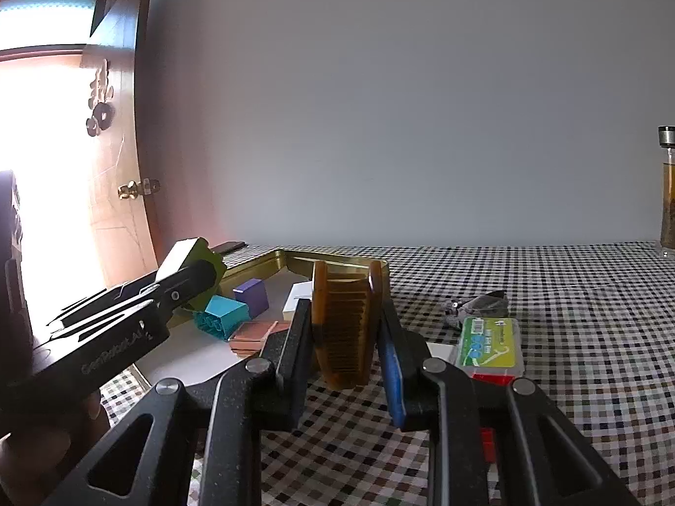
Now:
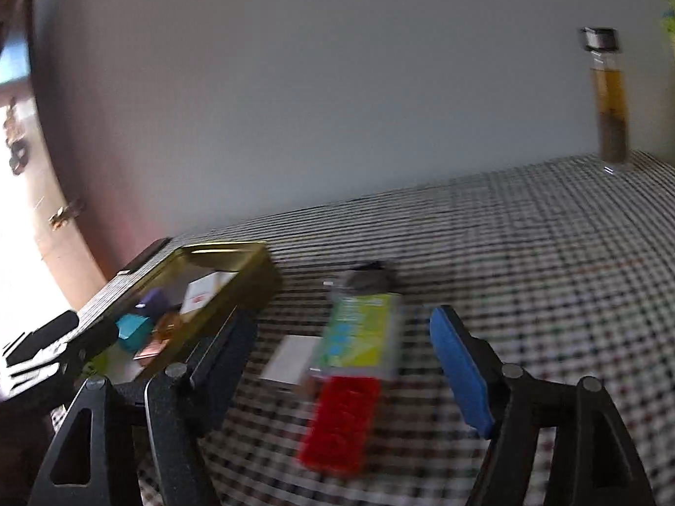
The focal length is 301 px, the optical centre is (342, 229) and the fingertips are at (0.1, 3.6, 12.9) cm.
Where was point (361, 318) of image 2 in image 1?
[492, 334]
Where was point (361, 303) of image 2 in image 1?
[489, 322]
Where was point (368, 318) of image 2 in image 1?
[499, 334]
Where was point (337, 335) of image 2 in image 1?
[474, 344]
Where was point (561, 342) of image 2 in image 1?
[635, 369]
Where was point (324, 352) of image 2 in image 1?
[464, 355]
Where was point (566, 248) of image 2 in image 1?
[634, 307]
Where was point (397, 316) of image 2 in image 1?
[519, 337]
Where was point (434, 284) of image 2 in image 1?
[535, 321]
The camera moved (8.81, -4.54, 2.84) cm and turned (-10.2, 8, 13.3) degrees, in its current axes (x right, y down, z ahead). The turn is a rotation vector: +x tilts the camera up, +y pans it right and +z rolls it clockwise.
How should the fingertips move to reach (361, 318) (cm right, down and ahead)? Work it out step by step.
In image 1: (492, 334)
Lens distortion: too large to triangulate
Estimated depth ≈ 20.7 cm
Right of the camera ≈ 1.3 cm
Down from the camera ≈ 6.4 cm
Offset = (right, down, depth) - fingertips = (1.3, 6.4, 20.7) - (0.1, 3.6, 12.9) = (1.2, 2.8, 7.8) cm
Between the fingers? no
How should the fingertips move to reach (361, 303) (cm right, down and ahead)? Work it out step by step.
In image 1: (489, 322)
Lens distortion: too large to triangulate
Estimated depth ≈ 22.4 cm
Right of the camera = (x - centre x) * depth / focal length = (361 - 342) * 22.4 / 301 = 1.4 cm
Down from the camera = (y - centre y) * depth / focal length = (303 - 229) * 22.4 / 301 = 5.5 cm
Offset = (right, down, depth) - fingertips = (1.4, 5.5, 22.4) - (0.1, 3.6, 12.9) = (1.3, 1.9, 9.5) cm
Between the fingers? no
